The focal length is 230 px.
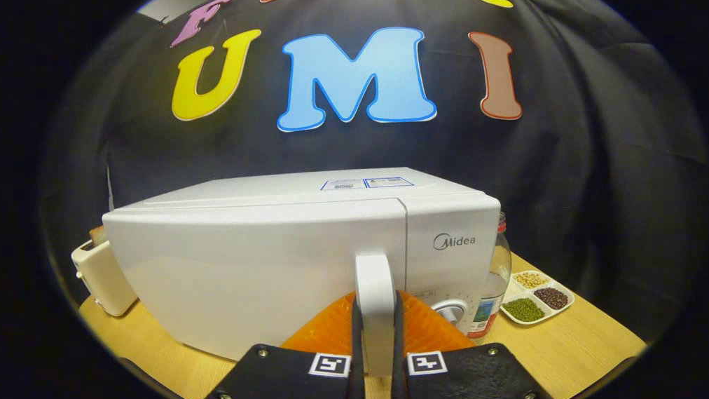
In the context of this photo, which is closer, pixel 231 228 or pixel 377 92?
pixel 231 228

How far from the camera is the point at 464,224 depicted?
0.132 meters

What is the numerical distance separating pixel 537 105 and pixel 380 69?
0.440 meters

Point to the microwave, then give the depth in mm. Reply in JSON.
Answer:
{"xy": [260, 272], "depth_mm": 134}

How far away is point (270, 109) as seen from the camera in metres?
0.463

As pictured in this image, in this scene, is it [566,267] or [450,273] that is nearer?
[450,273]

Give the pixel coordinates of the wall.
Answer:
(589,153)

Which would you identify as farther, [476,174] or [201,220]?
[476,174]

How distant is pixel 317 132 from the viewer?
1.534 ft

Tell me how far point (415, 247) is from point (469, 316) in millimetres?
104

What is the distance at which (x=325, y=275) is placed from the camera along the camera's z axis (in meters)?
0.136

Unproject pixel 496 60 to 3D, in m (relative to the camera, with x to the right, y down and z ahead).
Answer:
(0.356, -0.426, 0.406)

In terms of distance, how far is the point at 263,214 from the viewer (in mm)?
130

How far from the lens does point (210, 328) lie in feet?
0.492

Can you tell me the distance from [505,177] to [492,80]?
28.9cm

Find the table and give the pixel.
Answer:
[575, 349]

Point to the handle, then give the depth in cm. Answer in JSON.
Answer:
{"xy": [375, 293], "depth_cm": 11.2}

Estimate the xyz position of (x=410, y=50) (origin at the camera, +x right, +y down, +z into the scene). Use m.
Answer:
(0.116, -0.397, 0.413)

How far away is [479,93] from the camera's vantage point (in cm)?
43.1

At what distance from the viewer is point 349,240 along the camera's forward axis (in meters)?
0.131

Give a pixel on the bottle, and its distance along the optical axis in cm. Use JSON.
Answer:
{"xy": [494, 279], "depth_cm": 18.2}

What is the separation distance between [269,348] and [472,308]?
16.3 centimetres
